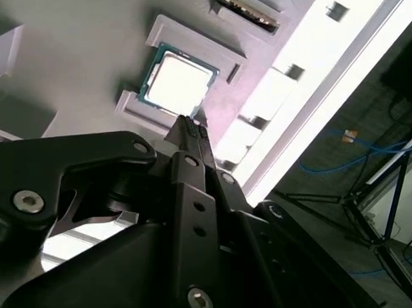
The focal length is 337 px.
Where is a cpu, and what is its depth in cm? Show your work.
Location: (176, 85)
Edges: (148, 70), (203, 97)
Apparent size = sqrt((203 - 148)^2 + (97 - 70)^2) = 61 px
True size ≈ 3.6 cm
Distance from the camera = focal length * true size / apparent size = 337 * 3.6 / 61 = 19.9 cm
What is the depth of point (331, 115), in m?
0.227
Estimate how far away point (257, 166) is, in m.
0.251
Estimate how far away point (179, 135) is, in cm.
15.6
